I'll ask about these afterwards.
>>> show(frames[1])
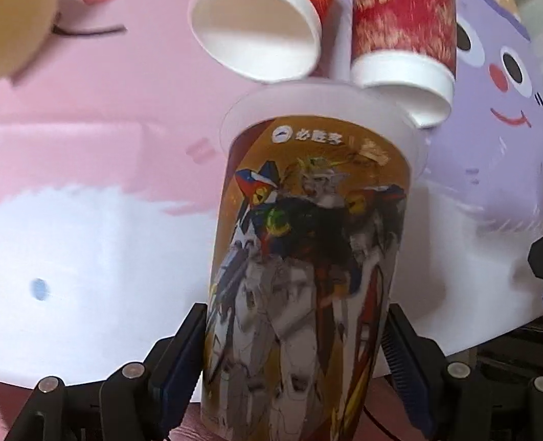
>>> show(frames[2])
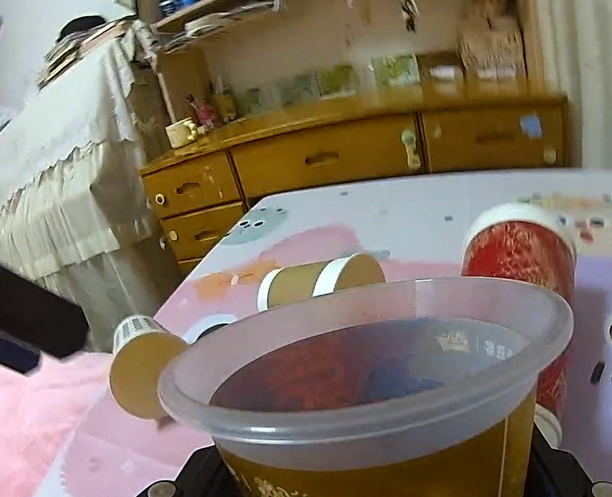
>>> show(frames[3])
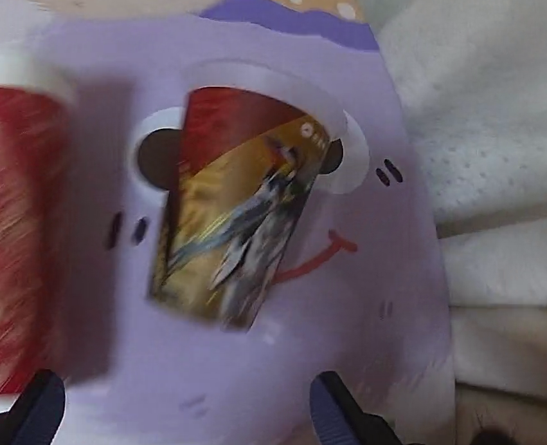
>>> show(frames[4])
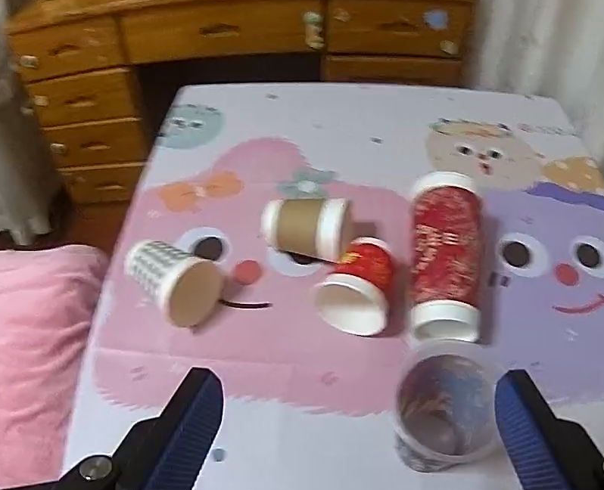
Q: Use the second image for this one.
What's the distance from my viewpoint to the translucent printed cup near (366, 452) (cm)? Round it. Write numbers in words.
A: Six centimetres
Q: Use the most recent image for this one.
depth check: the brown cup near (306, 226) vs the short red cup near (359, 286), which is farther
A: The brown cup
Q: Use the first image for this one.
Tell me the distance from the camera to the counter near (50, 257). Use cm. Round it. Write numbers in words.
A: Fourteen centimetres
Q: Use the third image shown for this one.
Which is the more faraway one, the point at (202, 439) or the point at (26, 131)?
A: The point at (202, 439)
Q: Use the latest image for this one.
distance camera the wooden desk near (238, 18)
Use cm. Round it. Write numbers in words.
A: Ninety-nine centimetres
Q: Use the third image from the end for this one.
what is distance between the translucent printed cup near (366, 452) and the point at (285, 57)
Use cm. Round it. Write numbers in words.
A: One hundred sixty centimetres
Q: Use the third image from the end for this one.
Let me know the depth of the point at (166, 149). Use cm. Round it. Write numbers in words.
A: One hundred thirty-six centimetres
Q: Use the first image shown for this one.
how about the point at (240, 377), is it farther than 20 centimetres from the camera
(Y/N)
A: N
